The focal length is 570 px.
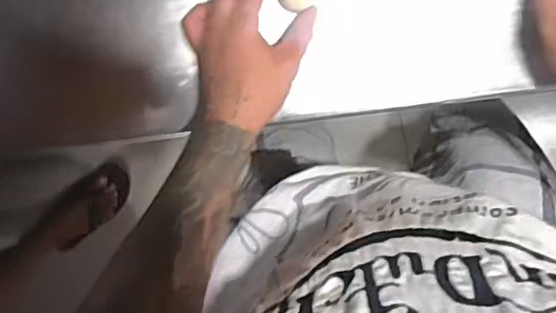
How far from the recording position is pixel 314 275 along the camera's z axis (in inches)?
15.07

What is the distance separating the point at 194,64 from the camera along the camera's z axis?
0.530 metres

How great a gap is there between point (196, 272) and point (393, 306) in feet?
0.494

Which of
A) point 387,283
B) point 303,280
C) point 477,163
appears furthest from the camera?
point 477,163

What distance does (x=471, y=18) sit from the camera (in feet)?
1.791

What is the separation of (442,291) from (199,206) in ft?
0.593

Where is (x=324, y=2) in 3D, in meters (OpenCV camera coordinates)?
(0.045, -0.150, 0.548)

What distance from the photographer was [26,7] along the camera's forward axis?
1.775ft

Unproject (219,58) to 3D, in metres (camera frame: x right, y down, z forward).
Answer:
(-0.050, -0.083, 0.471)

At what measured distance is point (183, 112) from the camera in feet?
1.765

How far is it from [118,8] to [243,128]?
0.176 meters

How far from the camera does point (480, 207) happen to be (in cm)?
41.8

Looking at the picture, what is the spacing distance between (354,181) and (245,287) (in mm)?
136

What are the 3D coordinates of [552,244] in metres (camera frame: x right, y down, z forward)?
(0.178, 0.056, 0.397)

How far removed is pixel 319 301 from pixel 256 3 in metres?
0.248

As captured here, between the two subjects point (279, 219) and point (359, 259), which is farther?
point (279, 219)

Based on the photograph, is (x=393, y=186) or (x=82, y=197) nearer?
(x=393, y=186)

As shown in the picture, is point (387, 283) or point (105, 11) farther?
point (105, 11)

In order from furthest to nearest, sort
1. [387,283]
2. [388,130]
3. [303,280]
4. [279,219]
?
[388,130]
[279,219]
[303,280]
[387,283]

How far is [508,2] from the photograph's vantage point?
535 millimetres

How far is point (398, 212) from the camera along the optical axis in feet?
1.373

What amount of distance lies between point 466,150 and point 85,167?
4.046 feet

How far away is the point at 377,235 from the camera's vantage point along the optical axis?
389 mm
